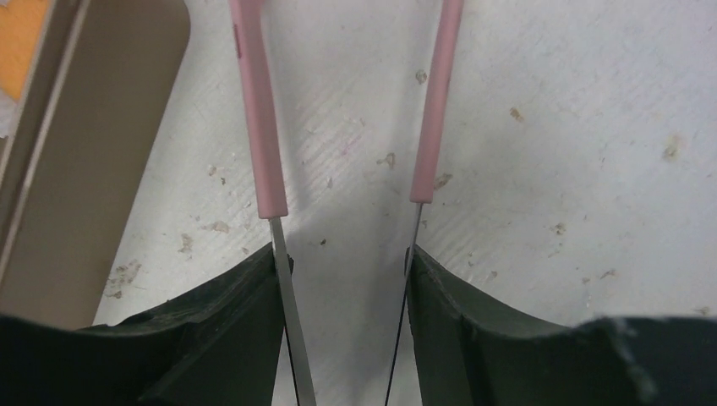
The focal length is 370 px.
the orange cookie left/right of gripper = Left
tool tip to the orange cookie along axis = 0.057 m
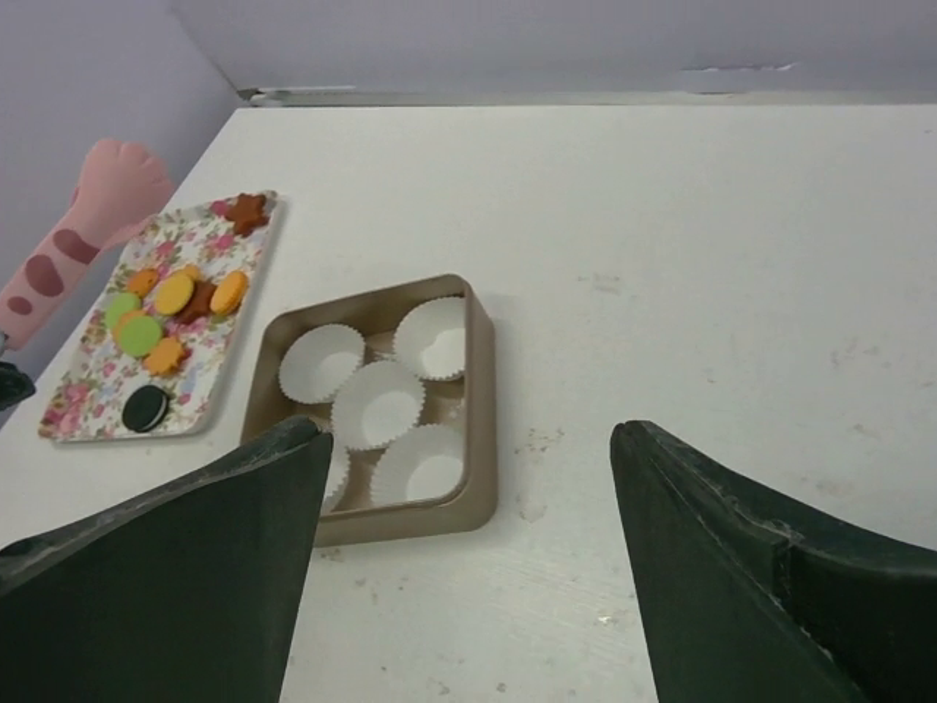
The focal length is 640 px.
the white paper cup at 378,402 left/right of gripper = Left
tool tip to the white paper cup at 378,402 along axis = 0.220 m
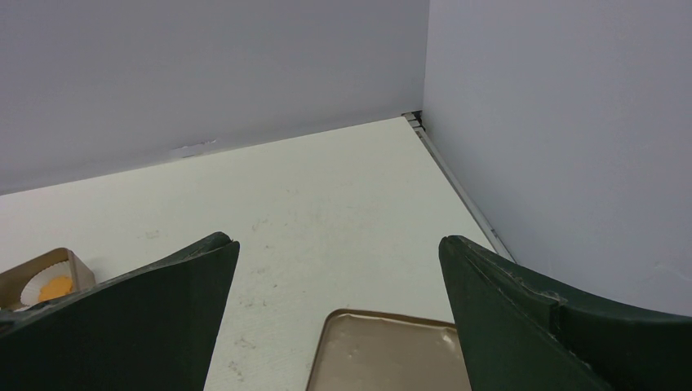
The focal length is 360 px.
the tan tray at 385,352 left/right of gripper = Right
tool tip to the tan tray at 385,352 along axis = 0.041 m
